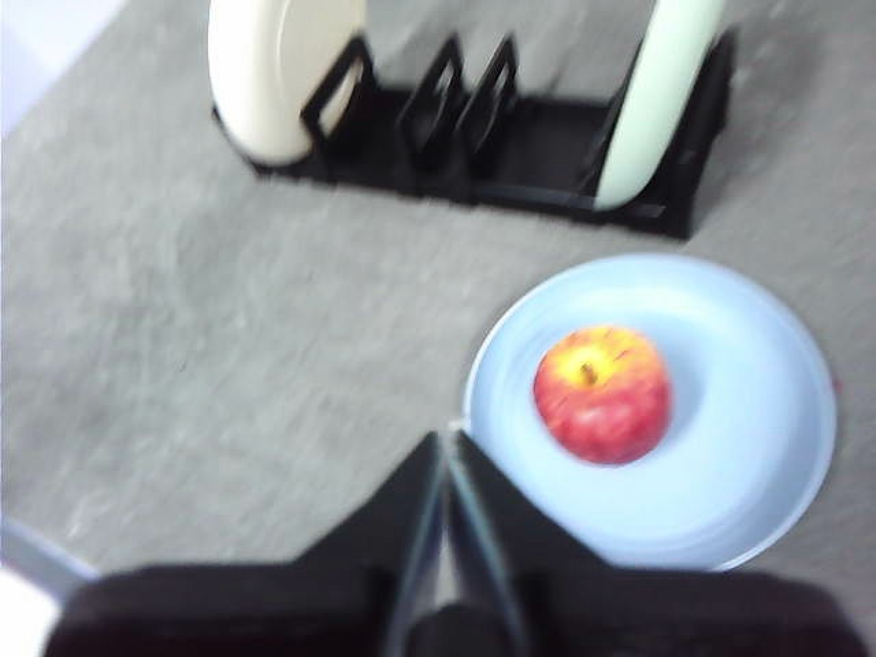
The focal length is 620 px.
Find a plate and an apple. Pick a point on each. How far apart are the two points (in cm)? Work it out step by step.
Plate: pixel (753, 453), depth ~ 34.2 cm
Apple: pixel (602, 392), depth ~ 31.3 cm
Offset in the image plane ~ 9.7 cm
Depth offset = 34.2 - 31.3 = 2.9 cm
Straight-line distance = sqrt(offset in the image plane**2 + depth offset**2) = sqrt(9.7**2 + 2.9**2) = 10.1 cm
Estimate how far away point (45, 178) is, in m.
0.69
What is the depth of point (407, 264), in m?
0.48
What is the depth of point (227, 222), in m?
0.57
